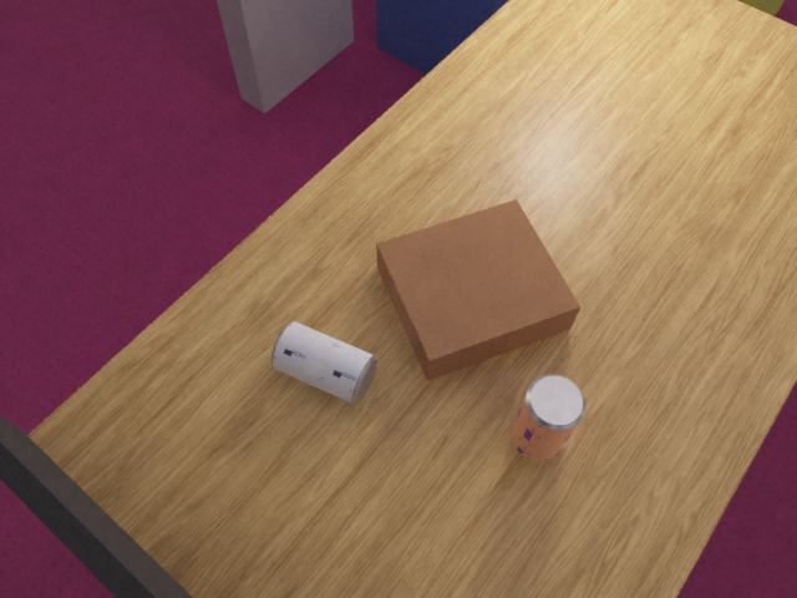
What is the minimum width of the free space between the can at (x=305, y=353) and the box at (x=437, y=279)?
0.06 m.
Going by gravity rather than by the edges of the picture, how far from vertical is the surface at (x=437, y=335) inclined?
90 deg.
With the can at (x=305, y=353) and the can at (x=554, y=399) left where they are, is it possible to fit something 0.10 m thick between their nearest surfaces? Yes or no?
Yes.
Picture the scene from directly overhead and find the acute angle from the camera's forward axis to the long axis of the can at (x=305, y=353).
66 deg.
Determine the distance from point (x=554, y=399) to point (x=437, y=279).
0.23 m.
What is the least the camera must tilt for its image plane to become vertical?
60 deg.
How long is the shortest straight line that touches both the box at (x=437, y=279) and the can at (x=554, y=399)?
0.09 m.
